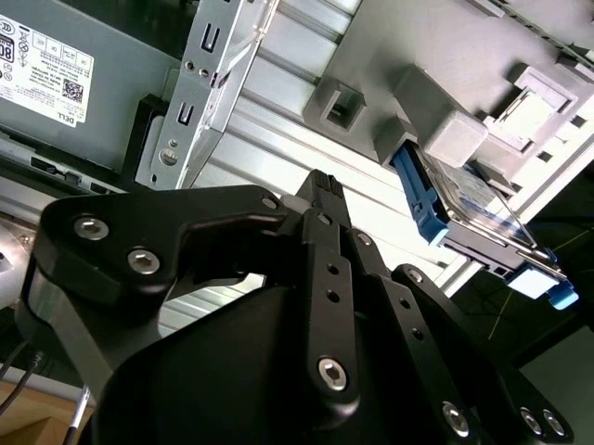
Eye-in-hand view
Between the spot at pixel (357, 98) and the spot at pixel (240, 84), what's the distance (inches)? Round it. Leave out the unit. 4
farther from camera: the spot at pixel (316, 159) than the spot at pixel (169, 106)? yes
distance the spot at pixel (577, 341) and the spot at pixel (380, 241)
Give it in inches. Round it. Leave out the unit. 65
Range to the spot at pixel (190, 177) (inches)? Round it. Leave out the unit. 11
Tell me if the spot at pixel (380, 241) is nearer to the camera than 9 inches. no
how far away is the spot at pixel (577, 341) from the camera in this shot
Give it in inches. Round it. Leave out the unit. 61
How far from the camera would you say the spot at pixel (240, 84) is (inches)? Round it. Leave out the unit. 13
